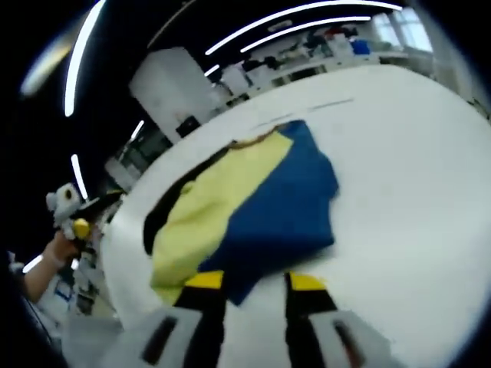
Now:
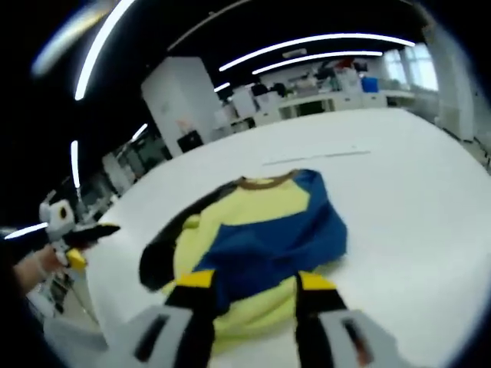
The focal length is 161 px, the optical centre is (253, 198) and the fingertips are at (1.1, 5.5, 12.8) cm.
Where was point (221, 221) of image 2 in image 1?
[212, 182]
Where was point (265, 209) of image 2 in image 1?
[251, 161]
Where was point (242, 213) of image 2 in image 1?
[231, 171]
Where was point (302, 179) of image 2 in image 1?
[287, 129]
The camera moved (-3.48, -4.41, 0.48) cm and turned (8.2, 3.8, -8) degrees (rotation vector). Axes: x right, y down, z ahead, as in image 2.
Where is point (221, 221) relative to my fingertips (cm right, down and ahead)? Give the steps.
Match in image 1: (212, 182)
Lens distortion: too large to triangulate
Depth ≈ 28.2 cm
Right of the camera ≈ -5.7 cm
Down from the camera ≈ 4.2 cm
From the fingertips = (right, down, depth) - fingertips = (-5.7, 4.2, 28.2) - (1.1, 5.5, 12.8) = (-6.8, -1.3, 15.4) cm
If I closed now, would that point be between the fingertips? no
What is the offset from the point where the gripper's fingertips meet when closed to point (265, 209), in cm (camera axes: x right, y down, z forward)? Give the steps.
Match in image 1: (251, 161)
Lens distortion: small
Without the rotation = (251, 161) rotated by (-8.2, -3.8, 8) degrees = (244, 184)
Disparity in y = 184 - 209 = -25 px
Pixels from centre = 184 - 198 = -14 px
Depth = (focal length * move down - pixels from centre * move ahead) / disparity = (161 * (-4.41) - (-14) * 0.48) / (-25) = (-710.01 - (-6.72)) / (-25) = -703.29 / (-25) = 28.1 cm
Right of the camera = (x - centre x) * depth / focal length = (265 - 253) * 28.1 / 161 = 2.1 cm
Down from the camera = (y - centre y) * depth / focal length = (209 - 198) * 28.1 / 161 = 1.9 cm
From the fingertips = (right, down, depth) - fingertips = (2.1, 1.9, 28.1) - (1.1, 5.5, 12.8) = (1.0, -3.6, 15.3) cm
If I closed now, would that point be between the fingertips? no
